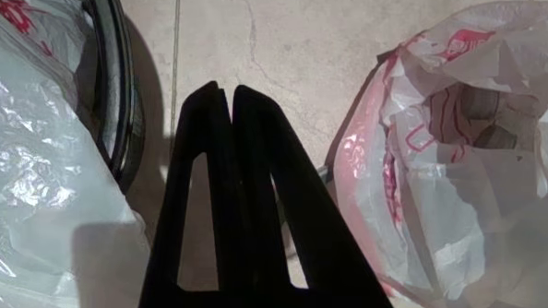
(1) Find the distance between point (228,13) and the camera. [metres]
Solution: 0.513 m
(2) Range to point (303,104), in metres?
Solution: 0.519 m
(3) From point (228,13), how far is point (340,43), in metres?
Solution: 0.101 m
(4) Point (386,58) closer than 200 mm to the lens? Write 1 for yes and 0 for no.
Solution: 0
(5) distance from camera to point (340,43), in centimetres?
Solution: 52.3 cm
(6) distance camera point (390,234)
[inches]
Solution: 17.7 in
